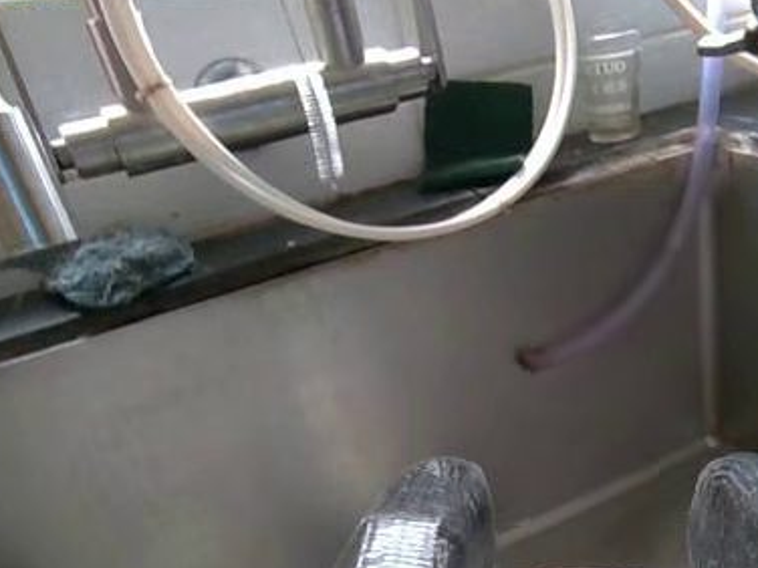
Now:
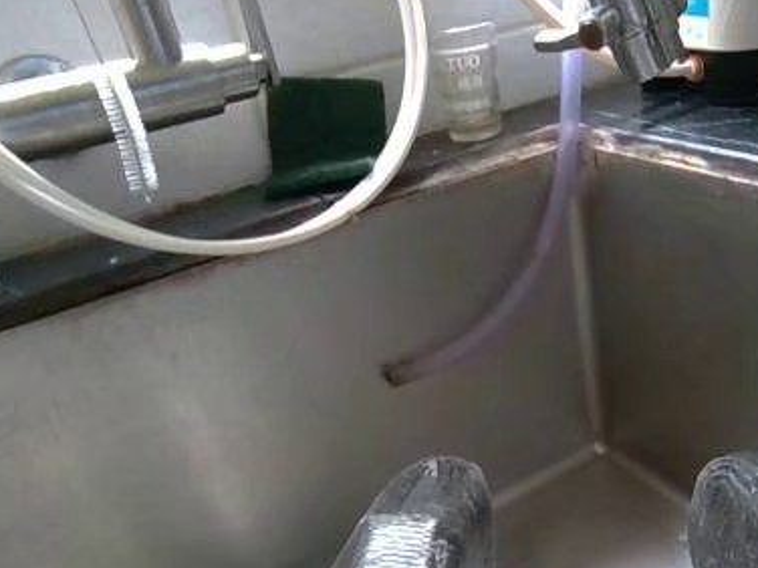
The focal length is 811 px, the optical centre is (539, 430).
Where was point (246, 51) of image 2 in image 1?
[419, 54]
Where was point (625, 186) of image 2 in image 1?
out of view
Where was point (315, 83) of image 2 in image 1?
[471, 86]
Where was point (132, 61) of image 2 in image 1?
[321, 63]
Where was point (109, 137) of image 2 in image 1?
[301, 131]
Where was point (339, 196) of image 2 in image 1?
[492, 190]
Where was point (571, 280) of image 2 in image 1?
[696, 278]
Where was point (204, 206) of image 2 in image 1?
[365, 197]
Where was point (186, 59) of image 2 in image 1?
[367, 61]
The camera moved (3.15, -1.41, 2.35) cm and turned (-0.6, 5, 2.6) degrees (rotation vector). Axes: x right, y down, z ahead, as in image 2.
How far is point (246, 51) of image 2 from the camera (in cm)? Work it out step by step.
In image 1: (419, 54)
Lens distortion: small
Without the rotation = (419, 54) rotated by (0.6, -5, -2.6) degrees = (327, 44)
Parallax in x = 327 - 246 = 81 px
Pixels from centre = 327 - 539 = -212 px
Depth = (focal length · move right - pixels from centre · move ahead) / parallax = (811 · 3.15 - (-212) · 2.35) / 81 = (2554.65 - (-498.2)) / 81 = 3052.85 / 81 = 37.7 cm
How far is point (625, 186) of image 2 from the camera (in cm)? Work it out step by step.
In image 1: out of view, so can't triangulate
Depth by eye ≈ 44.9 cm
